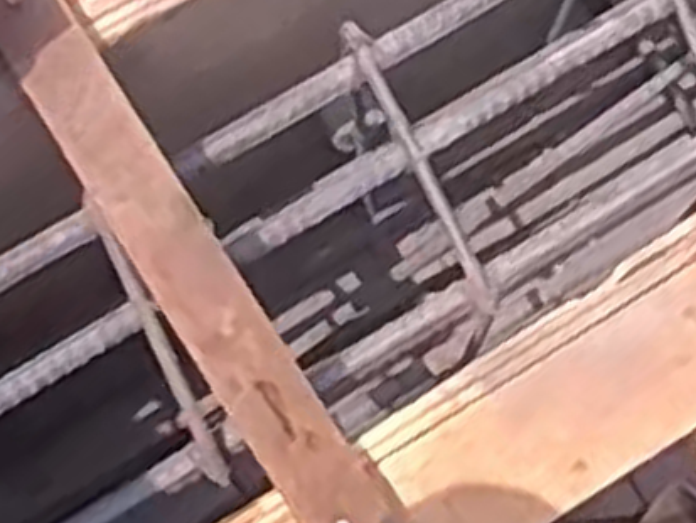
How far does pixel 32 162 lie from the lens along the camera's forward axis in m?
0.585

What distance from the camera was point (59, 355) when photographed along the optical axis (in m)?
0.572

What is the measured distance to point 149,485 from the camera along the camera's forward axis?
565 millimetres

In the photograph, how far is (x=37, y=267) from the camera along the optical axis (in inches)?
23.13

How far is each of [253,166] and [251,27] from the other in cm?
15.0

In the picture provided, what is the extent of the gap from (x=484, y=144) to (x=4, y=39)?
450 mm

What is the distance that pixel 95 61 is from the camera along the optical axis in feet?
1.737

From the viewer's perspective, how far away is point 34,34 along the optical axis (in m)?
0.531

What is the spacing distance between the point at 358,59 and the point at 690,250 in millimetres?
179

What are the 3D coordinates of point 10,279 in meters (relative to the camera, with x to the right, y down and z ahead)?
(-0.153, 0.008, 0.588)

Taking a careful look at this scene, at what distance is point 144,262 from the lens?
512mm

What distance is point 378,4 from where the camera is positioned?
2.169 feet

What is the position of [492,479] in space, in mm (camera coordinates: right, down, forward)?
(59, 88, 515)

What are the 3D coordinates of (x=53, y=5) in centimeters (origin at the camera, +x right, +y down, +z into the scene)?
(-12.3, -10.7, 53.3)

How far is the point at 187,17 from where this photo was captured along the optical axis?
583mm
